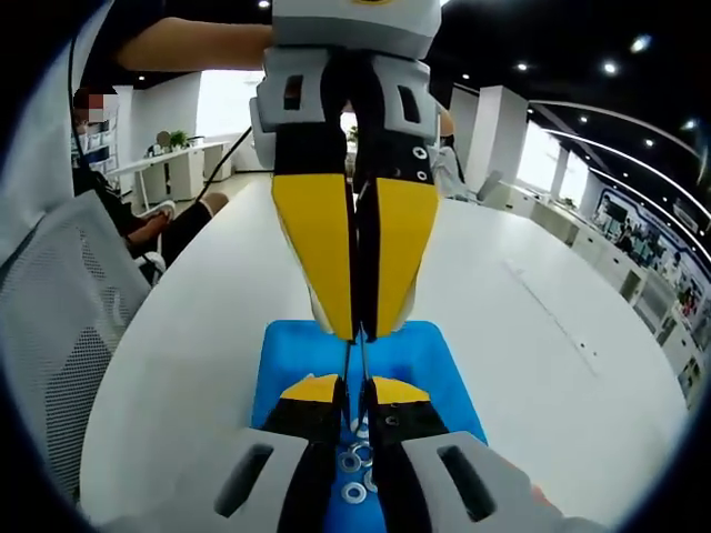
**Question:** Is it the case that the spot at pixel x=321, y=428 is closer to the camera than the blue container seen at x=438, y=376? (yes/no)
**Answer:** Yes.

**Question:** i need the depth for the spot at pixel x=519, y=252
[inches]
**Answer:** It's 18.7 inches away.

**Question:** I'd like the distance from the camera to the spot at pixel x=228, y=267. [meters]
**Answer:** About 0.277 meters.

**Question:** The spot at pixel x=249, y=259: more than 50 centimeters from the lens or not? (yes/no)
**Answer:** No.

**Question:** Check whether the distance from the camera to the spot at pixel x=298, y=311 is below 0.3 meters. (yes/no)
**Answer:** Yes.

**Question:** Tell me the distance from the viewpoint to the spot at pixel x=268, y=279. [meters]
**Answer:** Approximately 0.270 meters.

